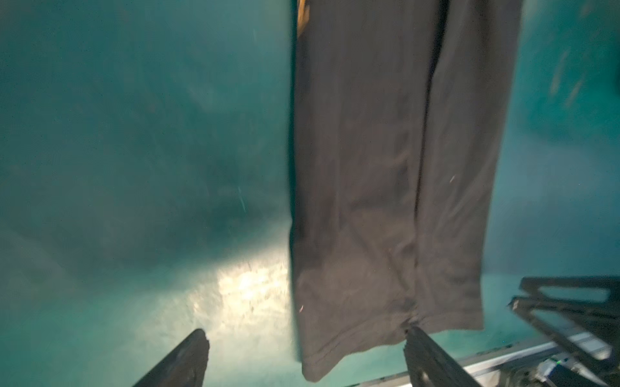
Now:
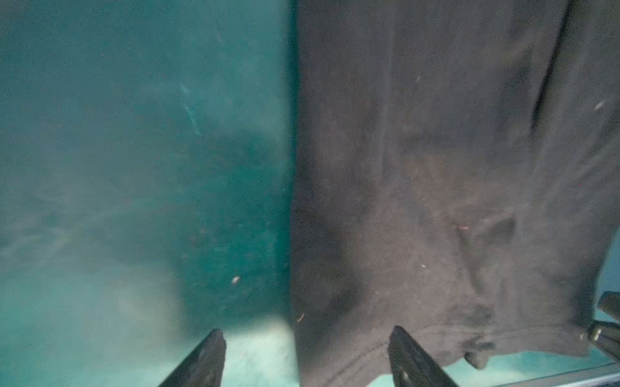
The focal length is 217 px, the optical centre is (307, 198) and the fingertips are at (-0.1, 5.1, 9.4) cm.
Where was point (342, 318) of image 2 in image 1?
[325, 310]
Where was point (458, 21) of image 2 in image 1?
[369, 149]
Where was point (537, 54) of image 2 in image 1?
[410, 160]
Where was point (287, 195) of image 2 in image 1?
[290, 239]
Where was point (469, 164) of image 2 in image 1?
[385, 215]
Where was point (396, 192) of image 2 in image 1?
[348, 233]
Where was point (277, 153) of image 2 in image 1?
[284, 216]
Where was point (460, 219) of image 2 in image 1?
[386, 245]
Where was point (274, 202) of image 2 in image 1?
[283, 243]
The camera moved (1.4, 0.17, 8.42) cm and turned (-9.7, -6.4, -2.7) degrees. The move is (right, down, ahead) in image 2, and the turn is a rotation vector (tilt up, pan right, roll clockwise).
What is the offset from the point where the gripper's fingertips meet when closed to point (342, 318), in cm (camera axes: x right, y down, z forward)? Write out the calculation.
Match in image 1: (325, 310)
Lens distortion: small, but non-square pixels can throw off triangulation
Depth: about 11.3 cm
Right of the camera: about 1.8 cm
Down from the camera: about 5.8 cm
Offset = (right, down, depth) - fingertips = (1.8, 5.8, 11.3) - (-0.1, 5.1, 9.4) = (1.9, 0.7, 1.9) cm
Is that point where the fingertips would close? maybe
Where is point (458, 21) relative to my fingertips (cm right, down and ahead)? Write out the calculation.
Match in image 1: (369, 149)
Lens distortion: small
With the camera's turn undone = (369, 149) rotated by (9.7, 6.4, 2.7) degrees = (404, 109)
Shift in y = 109 - 21 = 88 px
Pixels from centre = 109 - 198 = -89 px
Depth = (focal length * move down - pixels from centre * move ahead) / shift = (217 * 0.17 - (-89) * 8.42) / 88 = (36.89 - (-749.38)) / 88 = 786.27 / 88 = 8.9 cm
Right of the camera: about 6.2 cm
Down from the camera: about -6.9 cm
Offset = (right, down, depth) - fingertips = (6.2, -6.9, 8.9) - (-0.1, 5.1, 9.4) = (6.3, -12.0, -0.5) cm
Is that point where the fingertips would close? no
